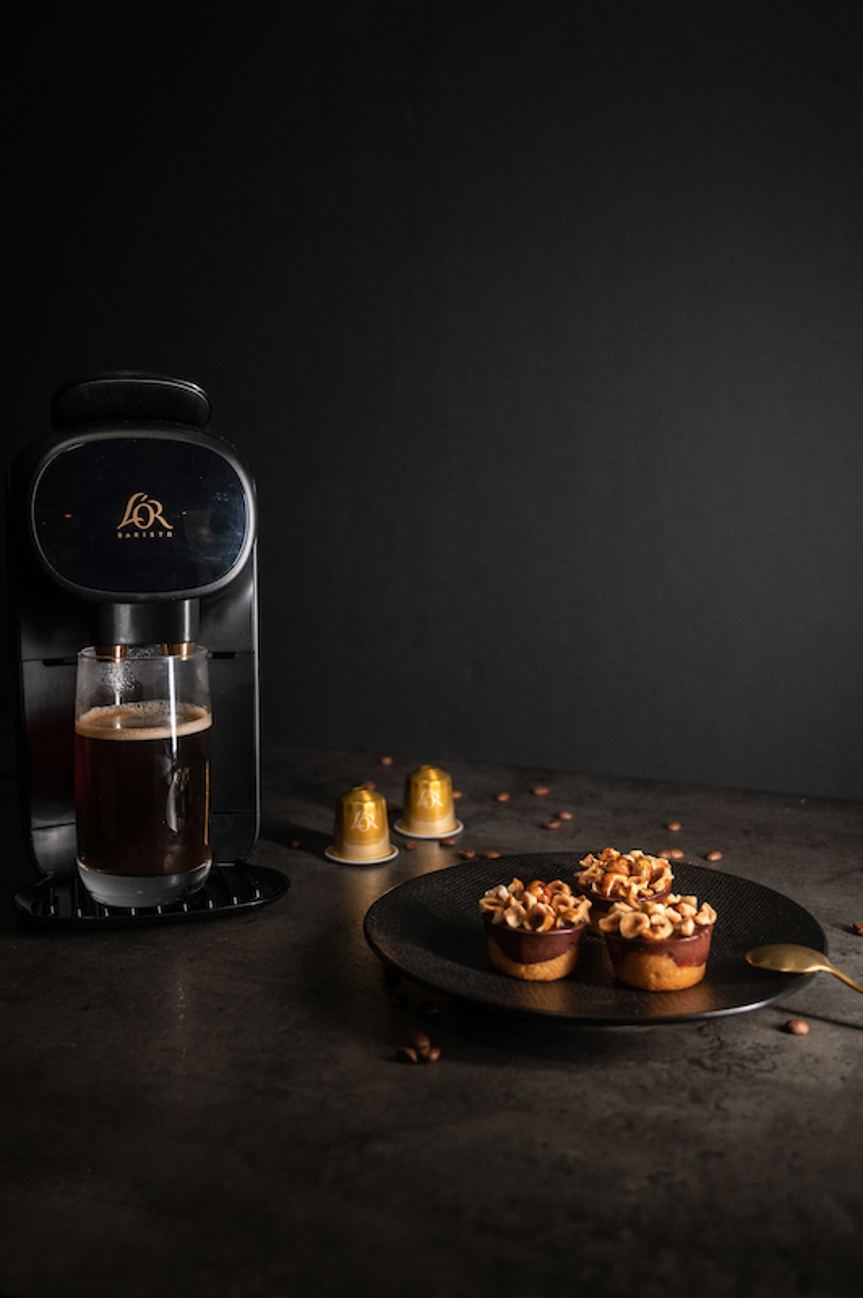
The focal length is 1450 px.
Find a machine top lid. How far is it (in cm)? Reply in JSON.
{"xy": [128, 399], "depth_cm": 70.2}
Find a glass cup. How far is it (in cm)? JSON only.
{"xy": [143, 776], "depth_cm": 68.2}
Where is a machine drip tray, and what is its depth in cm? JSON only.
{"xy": [201, 904], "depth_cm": 71.3}
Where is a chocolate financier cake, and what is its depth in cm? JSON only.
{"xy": [659, 941], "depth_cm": 59.7}
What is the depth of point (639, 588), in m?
1.11
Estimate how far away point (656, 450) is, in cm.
109.2
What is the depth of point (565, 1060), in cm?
58.8
